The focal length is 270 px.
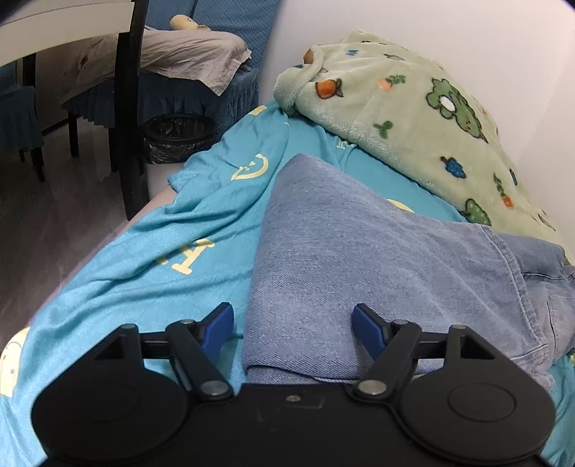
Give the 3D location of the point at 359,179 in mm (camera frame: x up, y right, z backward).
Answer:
(100, 99, -392)

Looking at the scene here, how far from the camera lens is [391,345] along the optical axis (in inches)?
3.19

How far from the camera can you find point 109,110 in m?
0.633

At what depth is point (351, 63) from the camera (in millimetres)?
497

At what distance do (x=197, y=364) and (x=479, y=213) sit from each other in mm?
511

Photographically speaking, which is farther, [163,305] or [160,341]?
[163,305]

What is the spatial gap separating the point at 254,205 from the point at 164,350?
0.657 feet

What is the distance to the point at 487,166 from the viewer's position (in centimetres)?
44.1

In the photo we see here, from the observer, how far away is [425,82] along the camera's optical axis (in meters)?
0.467

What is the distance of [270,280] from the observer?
0.153 meters

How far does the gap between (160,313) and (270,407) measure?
0.463ft

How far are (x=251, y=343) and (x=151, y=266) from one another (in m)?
0.115

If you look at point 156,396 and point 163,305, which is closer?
point 156,396

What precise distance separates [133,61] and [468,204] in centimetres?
72.2

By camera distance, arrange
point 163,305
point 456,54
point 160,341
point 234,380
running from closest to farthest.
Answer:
point 160,341, point 234,380, point 163,305, point 456,54

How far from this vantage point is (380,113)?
445mm

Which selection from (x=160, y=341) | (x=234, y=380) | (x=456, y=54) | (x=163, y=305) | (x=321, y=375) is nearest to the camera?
(x=160, y=341)

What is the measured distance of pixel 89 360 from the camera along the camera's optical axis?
0.060 m

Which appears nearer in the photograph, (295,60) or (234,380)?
(234,380)

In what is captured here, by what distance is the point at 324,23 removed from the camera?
0.748m

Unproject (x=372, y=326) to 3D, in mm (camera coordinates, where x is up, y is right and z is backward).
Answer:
(-35, 34, -109)

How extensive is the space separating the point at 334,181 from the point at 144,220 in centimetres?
16.7

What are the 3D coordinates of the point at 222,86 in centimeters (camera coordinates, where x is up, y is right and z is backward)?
(40.2, -18.3, -57.4)
